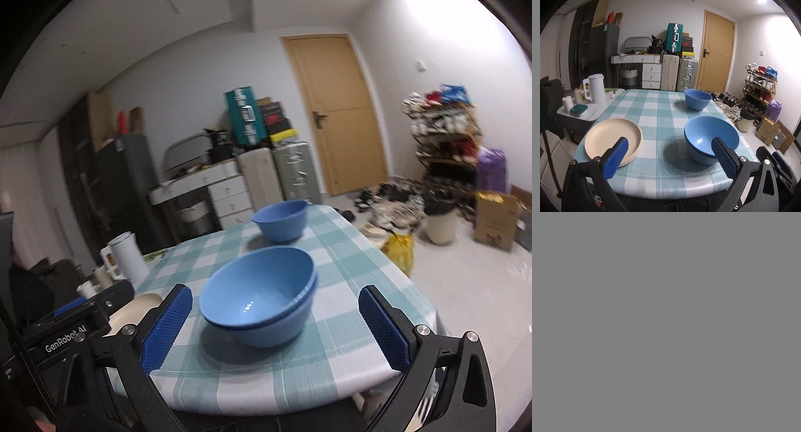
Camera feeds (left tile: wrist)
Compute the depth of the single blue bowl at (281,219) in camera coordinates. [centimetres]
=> It's about 49.3 cm away.
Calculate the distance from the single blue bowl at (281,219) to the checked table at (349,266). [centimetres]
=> Estimated: 19.6 cm.
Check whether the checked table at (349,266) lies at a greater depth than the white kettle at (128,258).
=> no
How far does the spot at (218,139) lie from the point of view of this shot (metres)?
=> 1.643 m, roughly.
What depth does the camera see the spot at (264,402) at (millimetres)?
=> 176 mm or so.
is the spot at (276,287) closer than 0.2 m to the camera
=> no
